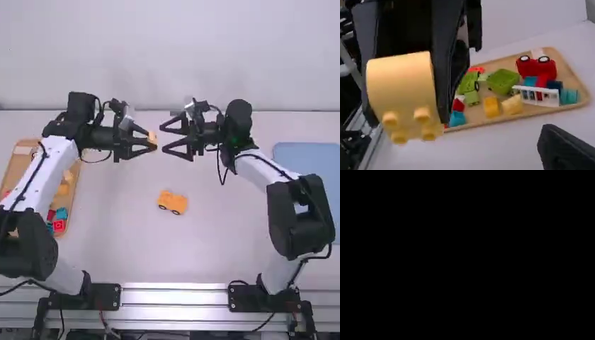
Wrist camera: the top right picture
> Ignore everything else; how wide is the block at (404, 91)?
1: 7.8 cm 2: 5.0 cm 3: 3.1 cm
3
> The block at (404, 91) — how long is it?
1: 4.6 cm 2: 6.6 cm
1
> Can you tell how far the block at (404, 91) is from the camera?
1: 6.2 cm 2: 10.5 cm 3: 3.7 cm
2
